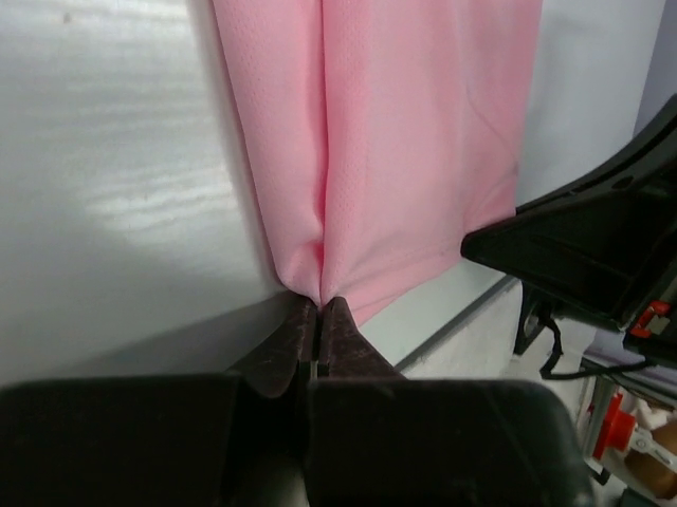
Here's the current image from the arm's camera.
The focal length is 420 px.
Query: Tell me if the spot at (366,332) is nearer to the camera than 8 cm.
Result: No
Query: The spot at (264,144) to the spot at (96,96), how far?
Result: 4.1 cm
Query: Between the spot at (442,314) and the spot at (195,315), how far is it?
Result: 16.2 cm
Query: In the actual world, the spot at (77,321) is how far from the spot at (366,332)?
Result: 11.9 cm
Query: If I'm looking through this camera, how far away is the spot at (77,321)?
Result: 9.4 cm
